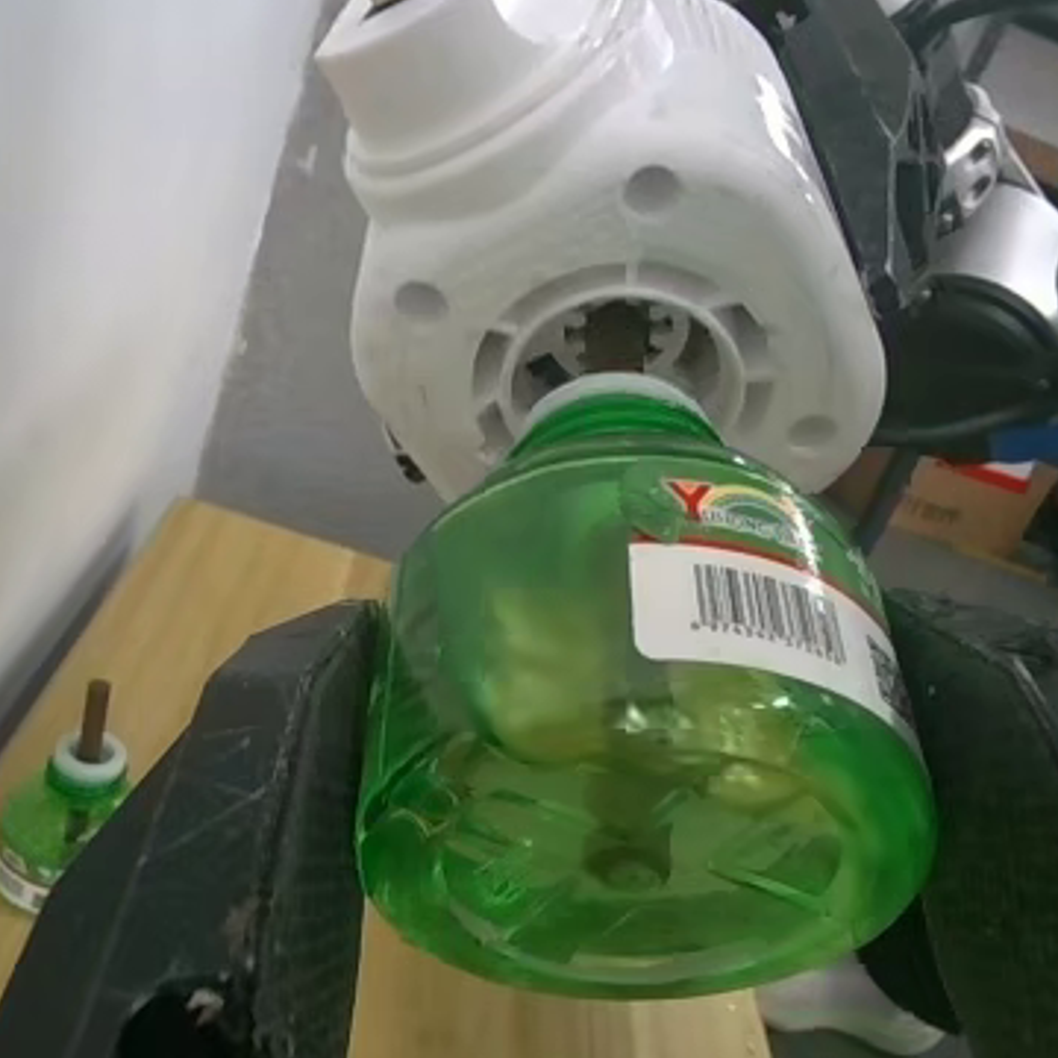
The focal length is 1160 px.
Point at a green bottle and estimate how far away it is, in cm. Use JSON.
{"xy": [645, 783], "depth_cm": 7.4}
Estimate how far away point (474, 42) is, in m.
0.105
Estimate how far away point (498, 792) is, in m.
0.077
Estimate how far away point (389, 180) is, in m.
0.113
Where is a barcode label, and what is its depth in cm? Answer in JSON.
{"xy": [703, 606], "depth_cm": 7.7}
